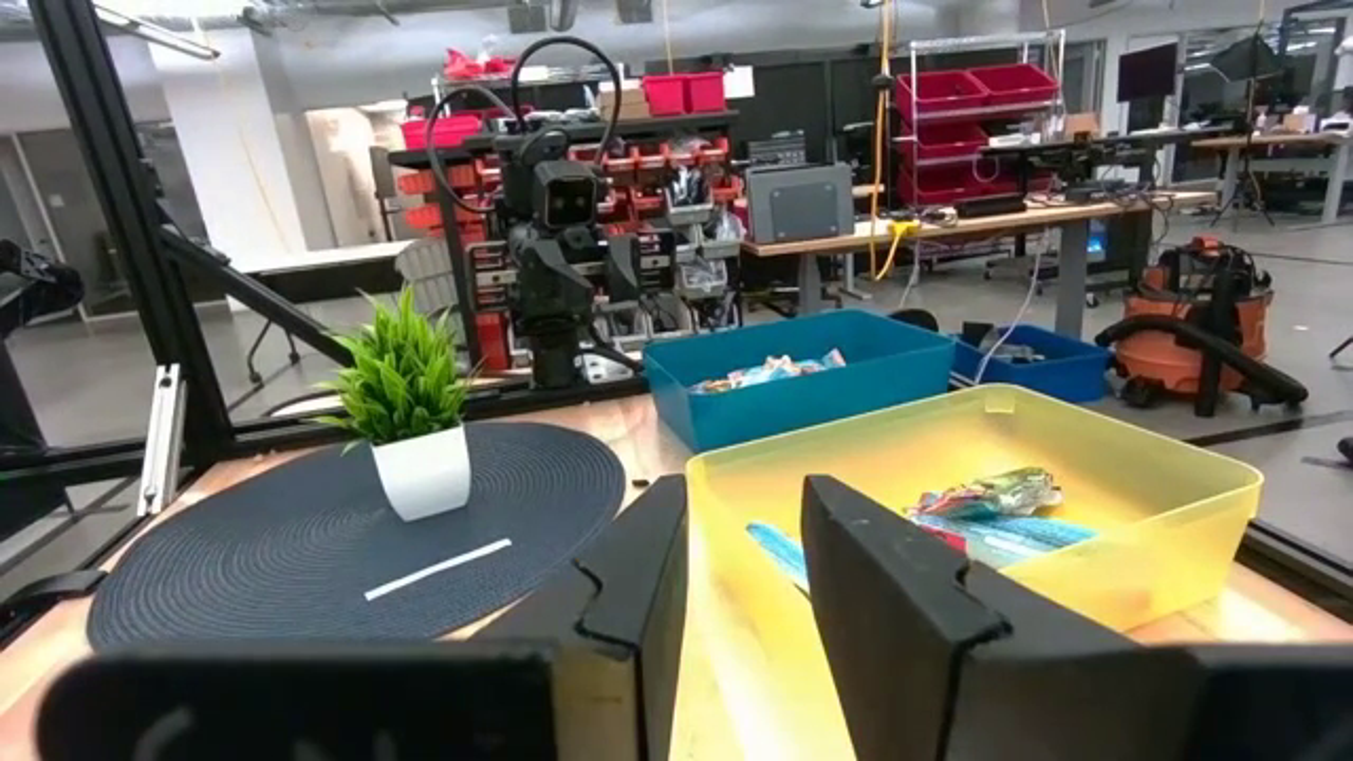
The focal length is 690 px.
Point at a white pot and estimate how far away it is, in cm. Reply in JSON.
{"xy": [419, 463], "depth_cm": 49.6}
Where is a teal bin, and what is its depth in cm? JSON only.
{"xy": [876, 373], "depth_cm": 56.8}
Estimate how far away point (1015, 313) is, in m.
3.491
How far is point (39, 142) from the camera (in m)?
4.159
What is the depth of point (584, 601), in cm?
6.5
